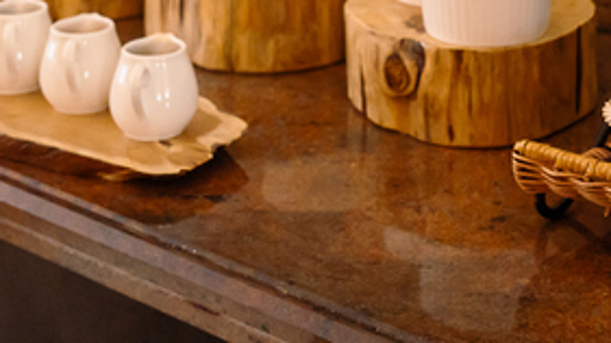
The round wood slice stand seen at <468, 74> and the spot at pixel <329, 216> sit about 0.16 m from each other.
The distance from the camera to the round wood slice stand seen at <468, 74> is 1.66 m.
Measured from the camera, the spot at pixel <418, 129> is 1.69 m away.
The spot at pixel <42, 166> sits 1.63 m from the camera.
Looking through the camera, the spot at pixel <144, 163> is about 1.61 m away.
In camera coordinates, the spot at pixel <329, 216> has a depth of 1.57 m.
